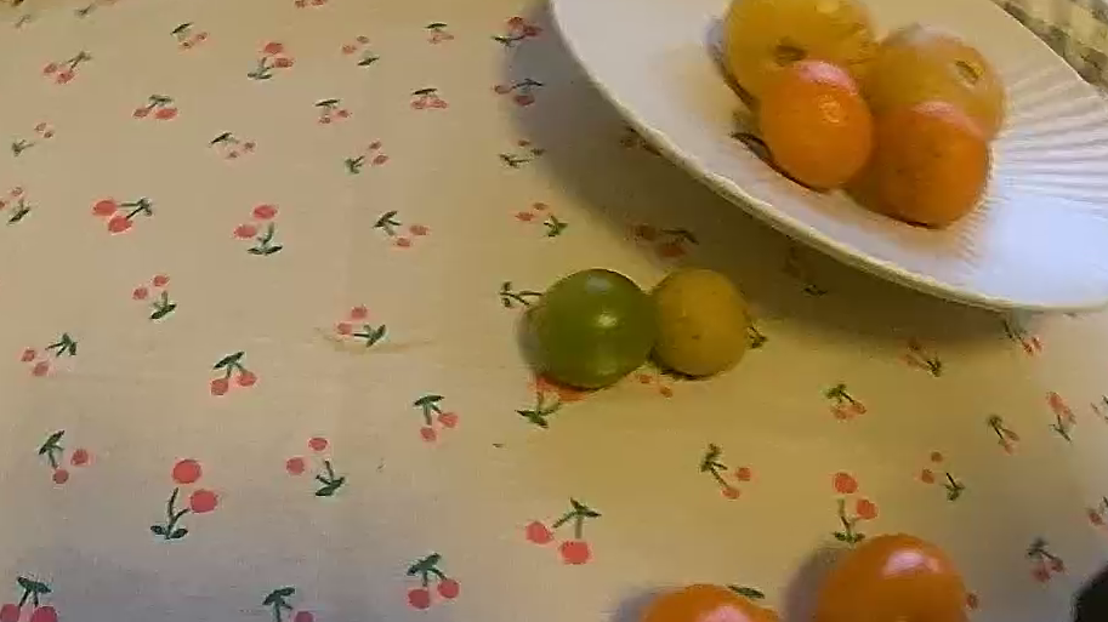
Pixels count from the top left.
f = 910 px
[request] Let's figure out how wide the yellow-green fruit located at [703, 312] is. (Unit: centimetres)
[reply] approximately 2.2cm
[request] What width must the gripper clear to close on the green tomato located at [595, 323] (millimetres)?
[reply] approximately 29mm
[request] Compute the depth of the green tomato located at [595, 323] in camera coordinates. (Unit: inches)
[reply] approximately 8.0in
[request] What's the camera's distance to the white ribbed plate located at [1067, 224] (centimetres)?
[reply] approximately 27.2cm
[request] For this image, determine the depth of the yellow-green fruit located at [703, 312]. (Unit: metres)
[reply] approximately 0.213m
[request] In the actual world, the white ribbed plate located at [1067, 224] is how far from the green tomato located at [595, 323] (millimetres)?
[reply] approximately 167mm
